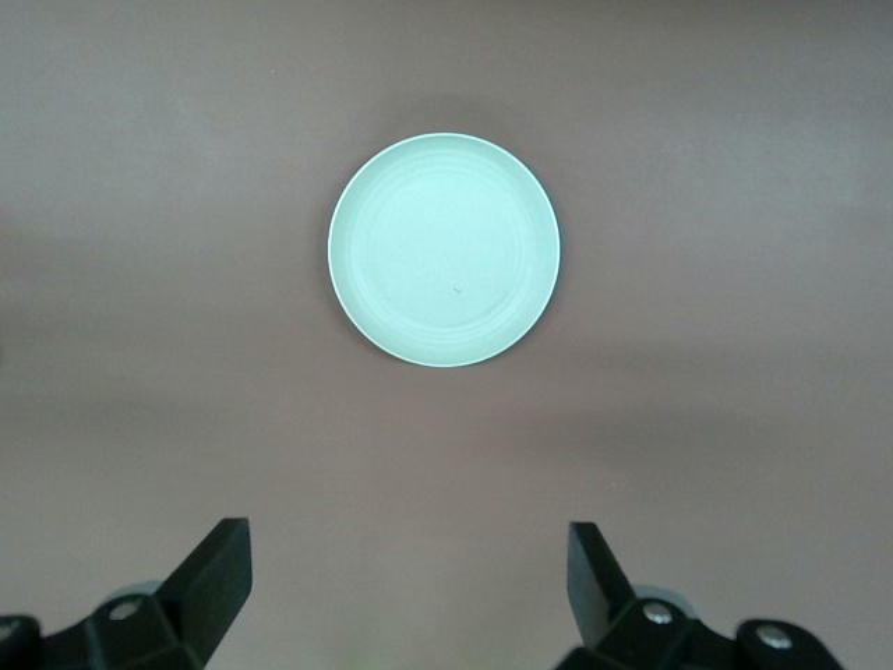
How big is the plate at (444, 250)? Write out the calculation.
Actual size ~ 22.7 cm
Edge pixels: (443, 133), (443, 366)
Apparent size = 366 - 133 = 233 px
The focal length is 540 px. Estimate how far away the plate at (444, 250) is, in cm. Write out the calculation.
Distance = focal length * actual size / apparent size = 540 * 22.7 / 233 = 52.6 cm
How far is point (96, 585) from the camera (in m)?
0.611
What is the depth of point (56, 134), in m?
0.517
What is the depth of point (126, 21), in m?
0.499
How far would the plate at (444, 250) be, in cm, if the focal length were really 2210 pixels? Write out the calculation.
Distance = focal length * actual size / apparent size = 2210 * 22.7 / 233 = 215.3 cm
